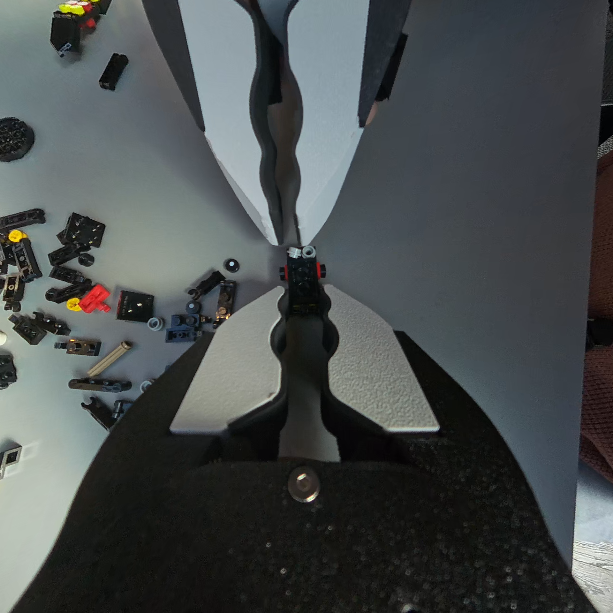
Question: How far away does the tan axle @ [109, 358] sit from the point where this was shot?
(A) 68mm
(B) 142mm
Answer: (B) 142mm

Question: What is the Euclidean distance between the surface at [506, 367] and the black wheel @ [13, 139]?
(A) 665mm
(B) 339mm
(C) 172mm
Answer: (B) 339mm

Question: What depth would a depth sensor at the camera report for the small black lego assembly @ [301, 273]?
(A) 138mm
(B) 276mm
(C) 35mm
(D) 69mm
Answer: (A) 138mm

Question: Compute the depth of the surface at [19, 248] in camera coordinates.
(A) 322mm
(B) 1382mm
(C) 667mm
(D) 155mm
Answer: (D) 155mm

